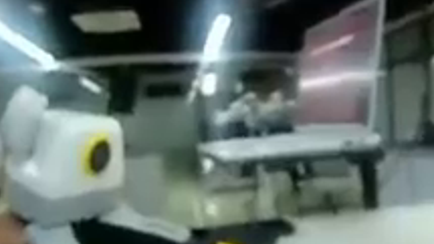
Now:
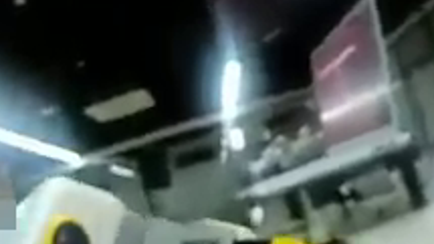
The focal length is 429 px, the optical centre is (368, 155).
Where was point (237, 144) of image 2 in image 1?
[207, 88]
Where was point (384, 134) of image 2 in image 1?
[357, 130]
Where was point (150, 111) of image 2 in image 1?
[133, 34]
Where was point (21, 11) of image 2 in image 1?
out of view
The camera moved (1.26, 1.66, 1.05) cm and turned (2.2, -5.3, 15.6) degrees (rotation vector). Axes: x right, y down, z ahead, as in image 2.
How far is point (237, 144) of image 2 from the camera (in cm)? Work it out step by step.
Match in image 1: (207, 88)
Lens distortion: too large to triangulate
Depth by eye ≈ 469.5 cm
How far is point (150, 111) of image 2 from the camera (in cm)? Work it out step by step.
Match in image 1: (133, 34)
Lens distortion: too large to triangulate
Depth by eye ≈ 447.1 cm
